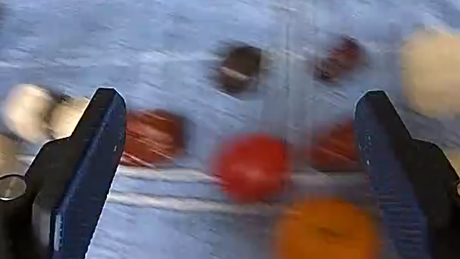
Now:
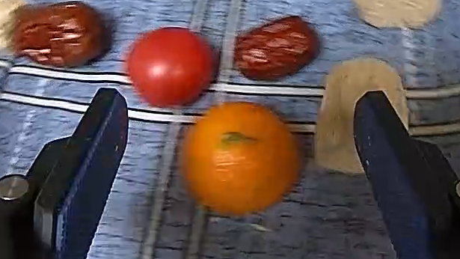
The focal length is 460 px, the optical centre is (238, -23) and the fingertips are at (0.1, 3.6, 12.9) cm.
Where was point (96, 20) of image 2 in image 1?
[176, 123]
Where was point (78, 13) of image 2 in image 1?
[158, 117]
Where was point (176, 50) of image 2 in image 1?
[258, 152]
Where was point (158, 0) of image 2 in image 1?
[229, 101]
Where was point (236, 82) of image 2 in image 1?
[312, 176]
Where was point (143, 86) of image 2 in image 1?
[235, 189]
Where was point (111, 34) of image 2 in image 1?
[190, 136]
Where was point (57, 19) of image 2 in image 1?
[136, 122]
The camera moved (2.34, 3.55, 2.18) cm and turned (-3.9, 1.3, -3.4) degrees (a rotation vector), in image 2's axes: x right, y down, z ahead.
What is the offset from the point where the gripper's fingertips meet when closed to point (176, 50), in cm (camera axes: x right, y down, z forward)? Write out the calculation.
In image 1: (258, 152)
Lens distortion: too large to triangulate
Depth by eye ~ 16.1 cm
Right of the camera = (x - centre x) * depth / focal length = (176 - 238) * 16.1 / 460 = -2.2 cm
Down from the camera = (y - centre y) * depth / focal length = (50 - (-23)) * 16.1 / 460 = 2.6 cm
From the fingertips = (right, down, depth) - fingertips = (-2.2, 2.6, 16.1) - (0.1, 3.6, 12.9) = (-2.3, -1.0, 3.2) cm
Between the fingers? no
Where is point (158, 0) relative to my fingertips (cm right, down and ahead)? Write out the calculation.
In image 1: (229, 101)
Lens distortion: small
Corrected for the turn = (229, 101) rotated by (3.9, -1.3, 3.4) degrees = (212, 67)
Shift in y = 67 - 0 = 67 px
Pixels from centre = 67 - (-23) = 90 px
Depth = (focal length * move down - pixels from centre * move ahead) / shift = (460 * 3.55 - 90 * 2.18) / 67 = (1633 - 196.2) / 67 = 1436.8 / 67 = 21.4 cm
Right of the camera = (x - centre x) * depth / focal length = (158 - 238) * 21.4 / 460 = -3.7 cm
Down from the camera = (y - centre y) * depth / focal length = (0 - (-23)) * 21.4 / 460 = 1.1 cm
From the fingertips = (right, down, depth) - fingertips = (-3.7, 1.1, 21.4) - (0.1, 3.6, 12.9) = (-3.8, -2.5, 8.5) cm
Between the fingers? no
